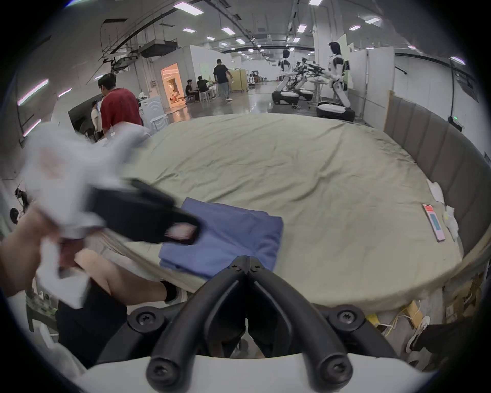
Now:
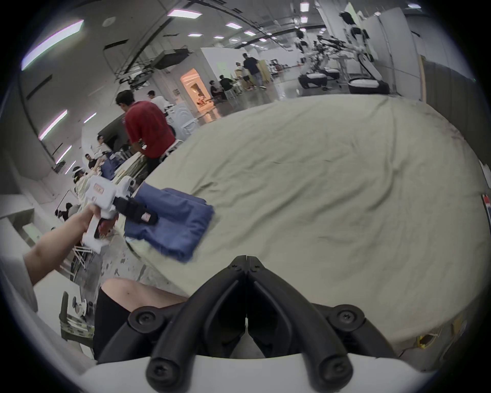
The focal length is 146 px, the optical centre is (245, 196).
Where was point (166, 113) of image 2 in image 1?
[139, 104]
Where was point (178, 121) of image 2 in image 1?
[148, 114]
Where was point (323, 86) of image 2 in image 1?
[293, 104]
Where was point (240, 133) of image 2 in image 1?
[204, 136]
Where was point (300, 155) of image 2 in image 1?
[248, 160]
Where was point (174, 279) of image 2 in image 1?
[136, 247]
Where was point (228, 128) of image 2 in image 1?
[195, 130]
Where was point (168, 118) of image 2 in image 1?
[140, 109]
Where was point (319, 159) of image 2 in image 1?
[262, 164]
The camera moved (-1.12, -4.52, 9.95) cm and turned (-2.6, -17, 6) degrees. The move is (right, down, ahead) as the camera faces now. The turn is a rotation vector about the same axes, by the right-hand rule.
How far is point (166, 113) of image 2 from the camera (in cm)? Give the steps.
Match in image 1: (139, 104)
Lens distortion: too large to triangulate
Estimated depth ~ 215.2 cm
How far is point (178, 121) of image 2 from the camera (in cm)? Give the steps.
Match in image 1: (148, 114)
Lens distortion: too large to triangulate
Estimated depth ~ 232.2 cm
